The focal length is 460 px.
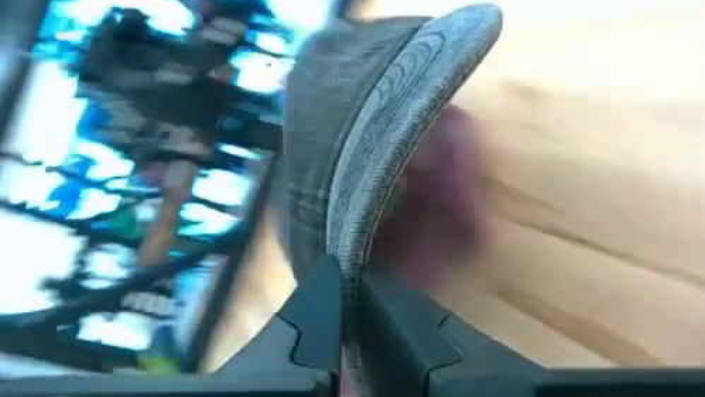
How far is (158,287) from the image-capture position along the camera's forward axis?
2.000ft

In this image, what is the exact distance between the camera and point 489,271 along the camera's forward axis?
28.5 centimetres

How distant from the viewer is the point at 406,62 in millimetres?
123

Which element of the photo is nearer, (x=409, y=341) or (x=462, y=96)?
(x=409, y=341)

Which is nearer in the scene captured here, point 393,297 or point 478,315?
point 393,297

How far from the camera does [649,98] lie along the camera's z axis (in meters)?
0.241

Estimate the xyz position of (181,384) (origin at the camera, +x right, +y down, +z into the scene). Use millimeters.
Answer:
(-13, 14, 34)

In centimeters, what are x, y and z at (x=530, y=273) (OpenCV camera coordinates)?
(9.8, 4.1, 26.1)

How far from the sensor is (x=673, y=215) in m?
0.211

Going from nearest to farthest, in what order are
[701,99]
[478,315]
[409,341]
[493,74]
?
[409,341]
[701,99]
[478,315]
[493,74]

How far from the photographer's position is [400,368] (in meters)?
0.071

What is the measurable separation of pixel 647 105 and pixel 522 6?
152 mm

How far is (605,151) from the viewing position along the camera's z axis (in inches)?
9.84

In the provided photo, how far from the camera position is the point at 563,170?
0.881 feet

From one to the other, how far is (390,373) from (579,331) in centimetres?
18.3

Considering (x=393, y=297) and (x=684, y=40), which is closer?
(x=393, y=297)

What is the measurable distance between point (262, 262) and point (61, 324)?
0.919ft

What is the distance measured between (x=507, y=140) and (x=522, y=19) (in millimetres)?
102

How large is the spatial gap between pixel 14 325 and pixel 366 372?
0.660 meters

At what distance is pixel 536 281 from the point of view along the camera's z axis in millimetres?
255

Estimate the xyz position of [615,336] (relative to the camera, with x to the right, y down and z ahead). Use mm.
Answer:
(116, 62, 211)

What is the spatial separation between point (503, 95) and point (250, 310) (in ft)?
1.388

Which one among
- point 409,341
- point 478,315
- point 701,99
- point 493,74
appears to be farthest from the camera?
point 493,74
